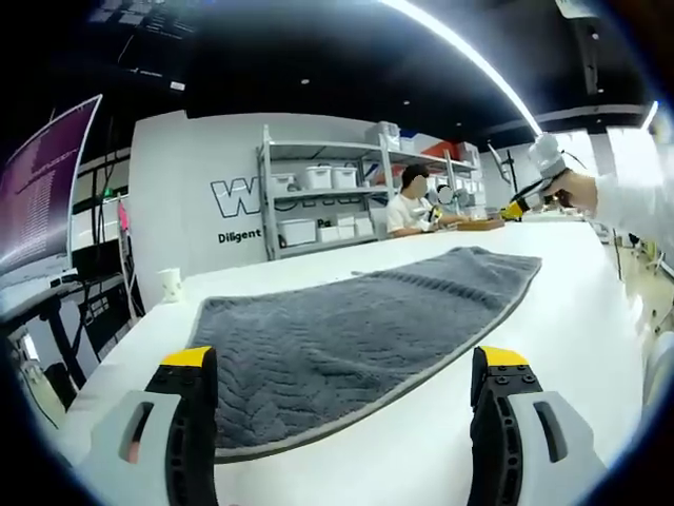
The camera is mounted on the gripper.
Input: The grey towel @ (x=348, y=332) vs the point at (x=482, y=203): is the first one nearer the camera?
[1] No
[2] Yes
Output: [2]
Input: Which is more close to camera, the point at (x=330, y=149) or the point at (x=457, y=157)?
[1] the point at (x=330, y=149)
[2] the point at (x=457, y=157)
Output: [1]
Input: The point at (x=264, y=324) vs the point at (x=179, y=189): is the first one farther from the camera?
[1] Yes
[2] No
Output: [2]
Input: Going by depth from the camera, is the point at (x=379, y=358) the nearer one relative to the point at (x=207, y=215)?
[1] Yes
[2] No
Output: [1]
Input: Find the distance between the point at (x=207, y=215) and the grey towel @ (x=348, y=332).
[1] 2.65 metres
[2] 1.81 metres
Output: [1]
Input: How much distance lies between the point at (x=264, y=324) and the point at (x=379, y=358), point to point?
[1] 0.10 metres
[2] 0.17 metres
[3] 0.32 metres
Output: [2]
